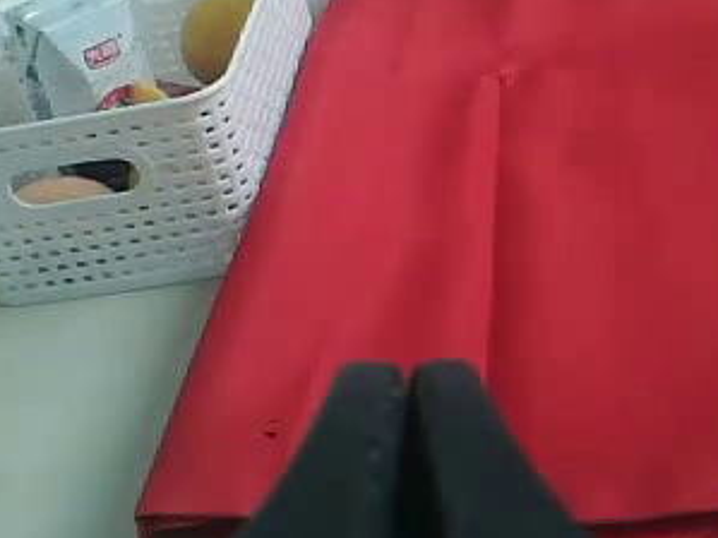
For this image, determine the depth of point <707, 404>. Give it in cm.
In this image, the depth of point <707, 404> is roughly 36.4 cm.
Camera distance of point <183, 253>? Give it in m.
From the lens, point <183, 253> is about 0.495 m away.
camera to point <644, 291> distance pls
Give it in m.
In camera coordinates, point <644, 291> has a depth of 0.413 m.
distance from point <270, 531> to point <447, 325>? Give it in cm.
The real-world distance between point <270, 531> and point <447, 325> is approximately 33.3 cm.
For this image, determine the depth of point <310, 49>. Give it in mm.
The distance from the camera to point <310, 49> is 591 mm.
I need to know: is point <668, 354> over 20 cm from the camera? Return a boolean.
True
